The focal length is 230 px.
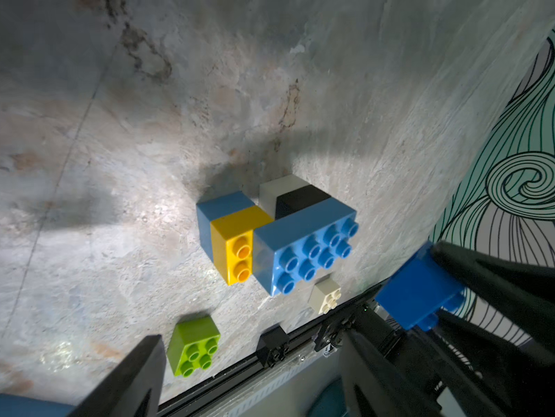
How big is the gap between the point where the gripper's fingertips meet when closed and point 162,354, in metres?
0.037

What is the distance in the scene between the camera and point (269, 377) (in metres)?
0.335

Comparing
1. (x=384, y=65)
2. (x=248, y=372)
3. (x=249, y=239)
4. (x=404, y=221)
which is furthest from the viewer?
(x=404, y=221)

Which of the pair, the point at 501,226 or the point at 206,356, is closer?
the point at 206,356

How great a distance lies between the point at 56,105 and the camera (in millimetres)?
79

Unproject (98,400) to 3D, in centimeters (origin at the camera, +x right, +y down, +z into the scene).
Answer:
(-4.8, 4.8, 5.7)

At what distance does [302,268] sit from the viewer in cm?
13.2

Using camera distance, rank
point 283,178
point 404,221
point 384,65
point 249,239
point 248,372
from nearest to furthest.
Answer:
point 249,239 < point 283,178 < point 384,65 < point 248,372 < point 404,221

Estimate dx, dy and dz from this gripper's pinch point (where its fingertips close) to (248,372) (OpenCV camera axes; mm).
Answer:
(-27, 140, 193)

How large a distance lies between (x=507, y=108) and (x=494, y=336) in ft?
1.850

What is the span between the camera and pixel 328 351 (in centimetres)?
47.2

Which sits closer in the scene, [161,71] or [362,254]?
[161,71]

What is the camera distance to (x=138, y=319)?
145 millimetres

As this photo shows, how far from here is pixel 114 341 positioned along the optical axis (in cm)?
14.0

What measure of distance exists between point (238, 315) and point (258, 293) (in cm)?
2.7

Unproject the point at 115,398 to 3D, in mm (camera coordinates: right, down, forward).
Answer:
(-45, 49, 59)

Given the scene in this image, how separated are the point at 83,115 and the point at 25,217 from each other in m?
0.047

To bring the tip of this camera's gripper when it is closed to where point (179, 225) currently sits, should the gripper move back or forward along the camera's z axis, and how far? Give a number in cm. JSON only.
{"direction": "forward", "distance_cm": 4.2}

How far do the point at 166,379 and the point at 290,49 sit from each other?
252 millimetres

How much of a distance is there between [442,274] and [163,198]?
150 millimetres

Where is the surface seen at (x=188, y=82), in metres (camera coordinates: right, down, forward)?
(-0.042, -0.055, 0.107)

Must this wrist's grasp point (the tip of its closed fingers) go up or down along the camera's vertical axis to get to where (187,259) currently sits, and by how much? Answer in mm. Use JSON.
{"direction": "up", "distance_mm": 20}

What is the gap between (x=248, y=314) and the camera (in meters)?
0.230

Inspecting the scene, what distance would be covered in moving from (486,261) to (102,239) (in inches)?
7.93

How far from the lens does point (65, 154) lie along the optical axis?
0.087 metres

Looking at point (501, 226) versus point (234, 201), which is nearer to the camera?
point (234, 201)

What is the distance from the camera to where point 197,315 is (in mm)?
181
